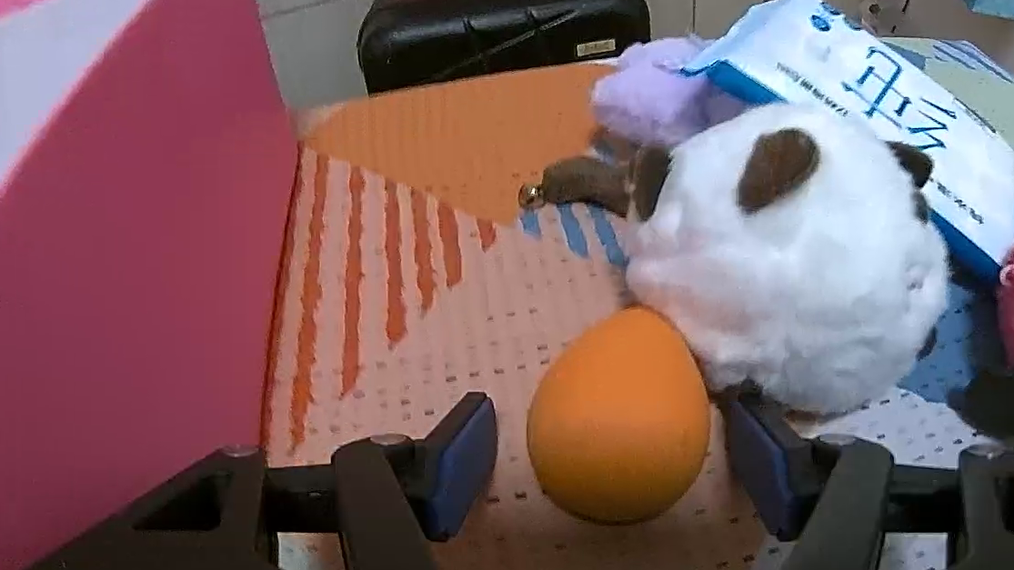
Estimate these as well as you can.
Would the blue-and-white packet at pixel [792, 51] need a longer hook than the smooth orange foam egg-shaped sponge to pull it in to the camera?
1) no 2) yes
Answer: 2
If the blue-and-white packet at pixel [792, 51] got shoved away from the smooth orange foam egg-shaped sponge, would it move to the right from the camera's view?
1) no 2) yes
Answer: 2
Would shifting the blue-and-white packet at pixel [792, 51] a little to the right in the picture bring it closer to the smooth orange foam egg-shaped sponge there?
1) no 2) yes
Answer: 1
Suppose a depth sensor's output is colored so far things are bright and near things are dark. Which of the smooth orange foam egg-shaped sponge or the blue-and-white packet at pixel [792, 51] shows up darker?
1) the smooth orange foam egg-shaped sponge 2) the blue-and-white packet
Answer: 1
